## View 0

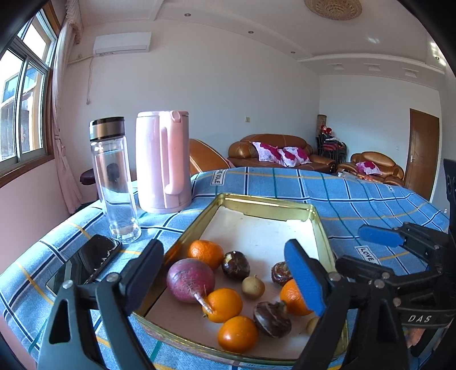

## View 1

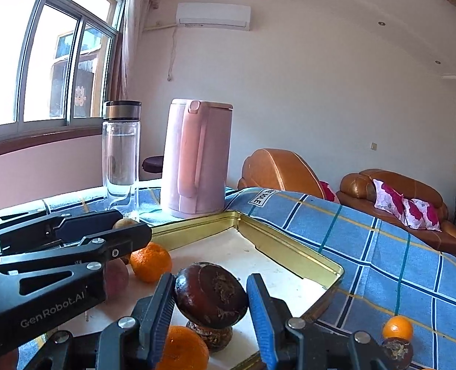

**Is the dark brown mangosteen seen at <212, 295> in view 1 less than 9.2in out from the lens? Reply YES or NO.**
YES

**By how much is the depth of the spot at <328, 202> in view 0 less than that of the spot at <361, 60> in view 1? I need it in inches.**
69.1in

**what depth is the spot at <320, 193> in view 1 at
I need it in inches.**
47.8in

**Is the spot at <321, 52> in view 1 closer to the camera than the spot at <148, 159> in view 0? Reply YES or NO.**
NO

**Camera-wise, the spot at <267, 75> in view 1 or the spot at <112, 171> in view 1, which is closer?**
The spot at <112, 171> in view 1

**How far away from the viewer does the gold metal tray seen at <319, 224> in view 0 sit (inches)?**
10.0in

